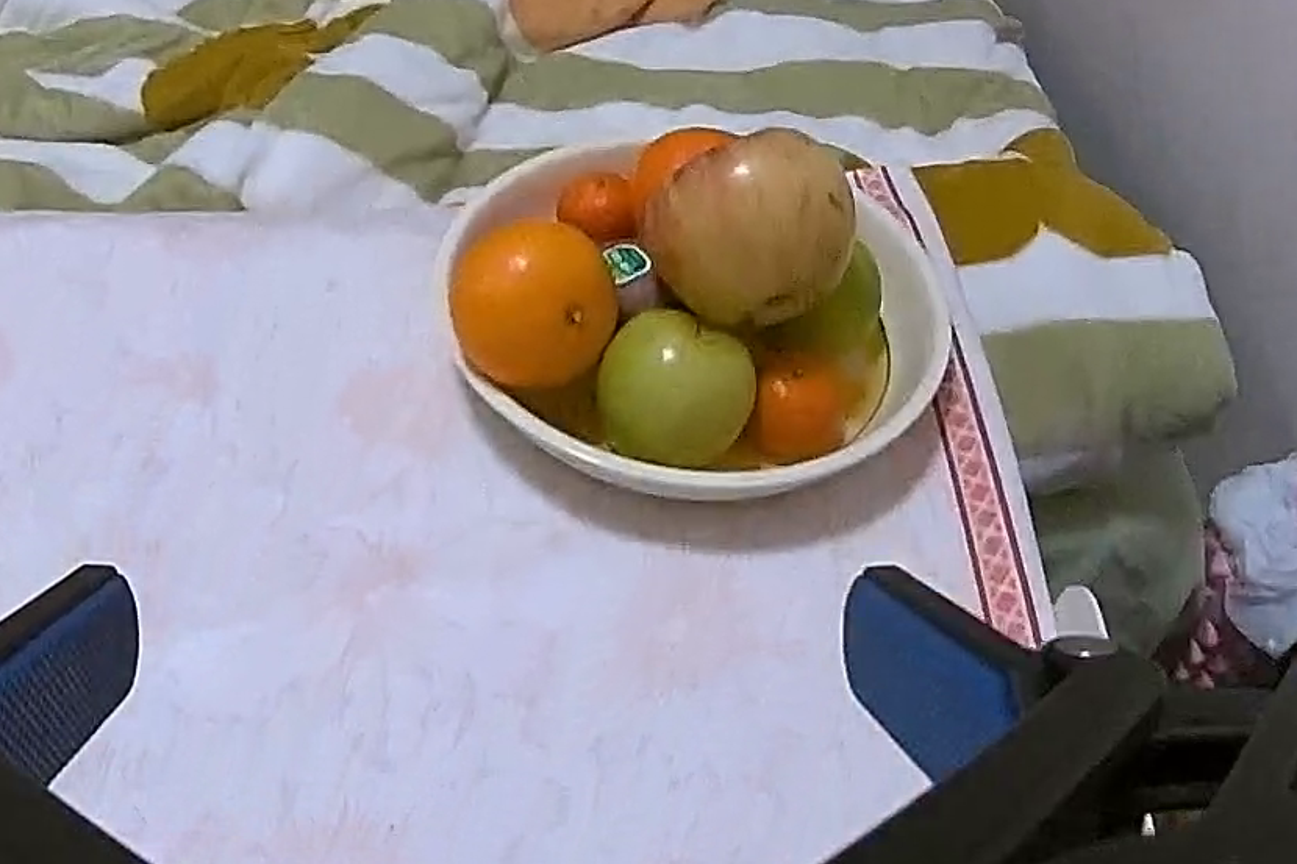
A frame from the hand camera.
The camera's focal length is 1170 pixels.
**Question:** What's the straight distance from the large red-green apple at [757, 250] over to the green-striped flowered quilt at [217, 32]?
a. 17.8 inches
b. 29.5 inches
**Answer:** b

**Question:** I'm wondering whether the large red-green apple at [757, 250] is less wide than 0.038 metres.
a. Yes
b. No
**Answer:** b

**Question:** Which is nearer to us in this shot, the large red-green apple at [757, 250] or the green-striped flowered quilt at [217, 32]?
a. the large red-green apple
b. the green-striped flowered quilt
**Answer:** a

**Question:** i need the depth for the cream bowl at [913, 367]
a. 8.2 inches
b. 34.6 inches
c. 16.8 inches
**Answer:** c

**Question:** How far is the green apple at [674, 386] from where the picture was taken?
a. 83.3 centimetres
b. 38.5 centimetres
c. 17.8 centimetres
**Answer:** b

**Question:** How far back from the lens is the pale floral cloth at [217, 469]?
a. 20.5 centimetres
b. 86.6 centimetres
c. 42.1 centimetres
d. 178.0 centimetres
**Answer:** c

